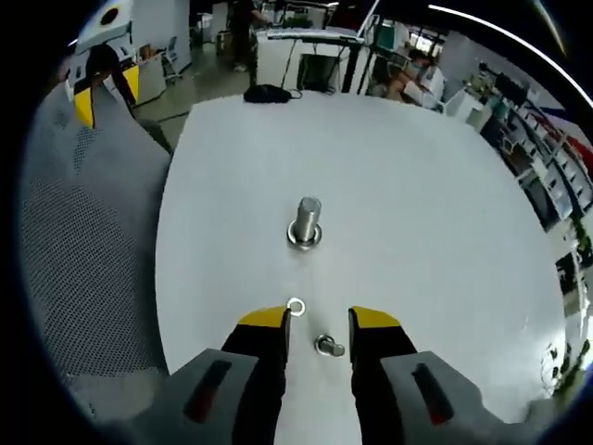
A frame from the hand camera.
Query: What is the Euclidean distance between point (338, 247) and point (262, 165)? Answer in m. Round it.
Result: 0.16 m
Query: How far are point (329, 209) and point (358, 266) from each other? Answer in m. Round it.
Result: 0.08 m
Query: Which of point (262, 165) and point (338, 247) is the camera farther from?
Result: Point (262, 165)
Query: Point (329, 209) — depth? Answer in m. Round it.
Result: 0.25 m
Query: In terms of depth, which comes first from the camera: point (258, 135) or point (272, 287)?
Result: Point (272, 287)
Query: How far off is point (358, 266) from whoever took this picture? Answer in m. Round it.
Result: 0.21 m
